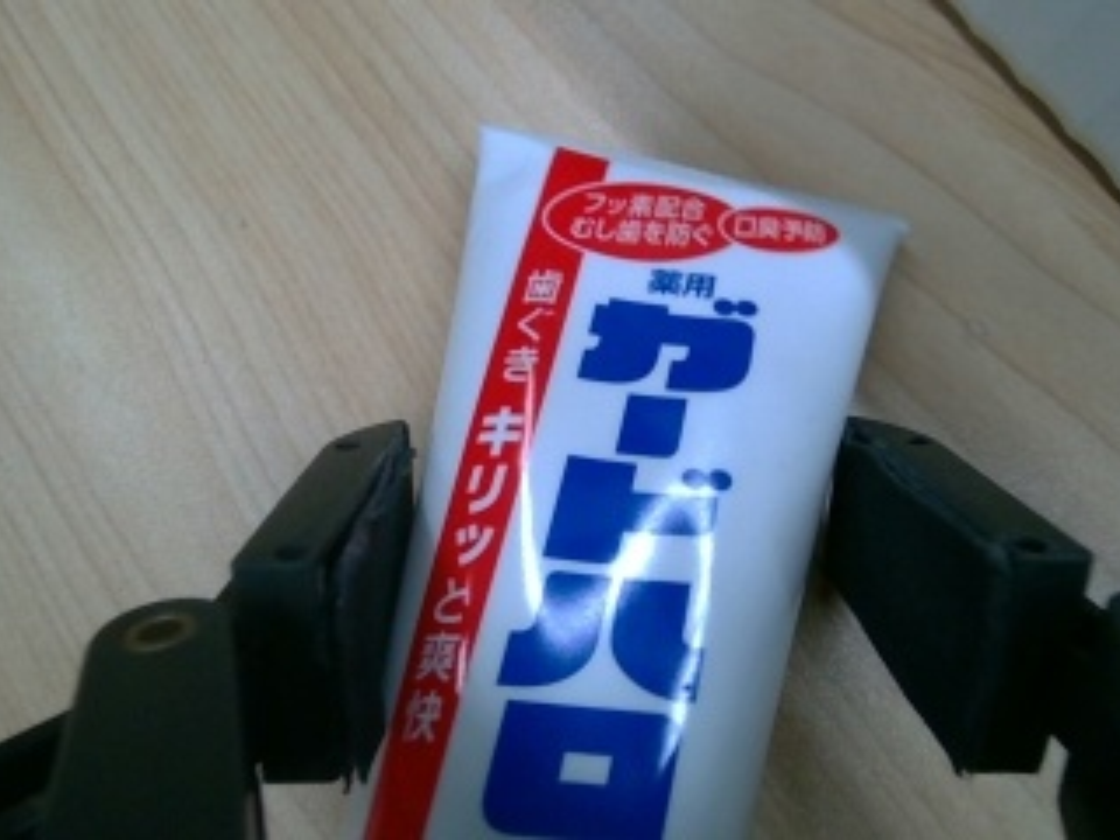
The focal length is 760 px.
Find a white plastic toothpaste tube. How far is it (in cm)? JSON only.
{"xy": [670, 302], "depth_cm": 8.3}
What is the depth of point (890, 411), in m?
0.11
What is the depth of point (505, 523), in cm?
7.9
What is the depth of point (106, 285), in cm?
11.5
